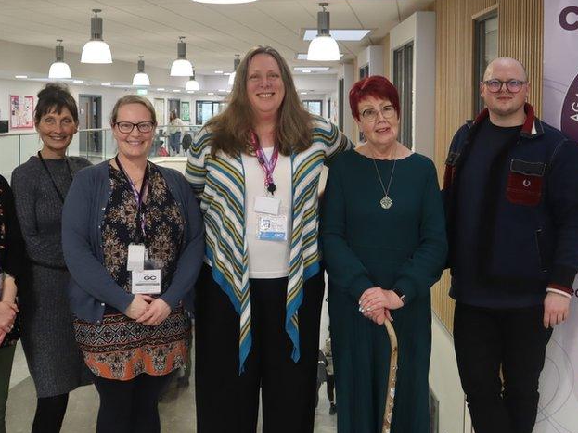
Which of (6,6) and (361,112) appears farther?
(6,6)

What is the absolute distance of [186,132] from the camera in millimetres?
6745

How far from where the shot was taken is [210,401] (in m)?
2.54

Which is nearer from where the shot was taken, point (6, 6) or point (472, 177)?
point (472, 177)

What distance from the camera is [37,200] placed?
101 inches

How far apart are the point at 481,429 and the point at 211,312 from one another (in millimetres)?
1080

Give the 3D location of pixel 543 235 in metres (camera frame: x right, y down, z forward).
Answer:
(0.88, 0.07, 2.43)

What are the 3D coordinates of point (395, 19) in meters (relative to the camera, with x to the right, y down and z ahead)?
(1.43, -2.65, 9.37)

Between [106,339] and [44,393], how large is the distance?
0.43 metres

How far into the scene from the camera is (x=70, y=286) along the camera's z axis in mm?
2440

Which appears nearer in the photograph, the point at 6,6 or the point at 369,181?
the point at 369,181

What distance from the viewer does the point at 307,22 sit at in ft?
31.2

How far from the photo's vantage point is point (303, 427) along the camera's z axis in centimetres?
254

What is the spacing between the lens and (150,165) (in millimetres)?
2512

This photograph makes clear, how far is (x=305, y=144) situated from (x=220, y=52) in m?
12.1

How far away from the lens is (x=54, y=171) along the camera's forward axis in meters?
2.62

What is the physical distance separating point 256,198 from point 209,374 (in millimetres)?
656

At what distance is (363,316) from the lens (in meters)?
2.44

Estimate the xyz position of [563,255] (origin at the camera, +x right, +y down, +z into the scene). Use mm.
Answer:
(938, 133, 2406)

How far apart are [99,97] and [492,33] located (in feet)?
53.3

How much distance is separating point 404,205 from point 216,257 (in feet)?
2.19
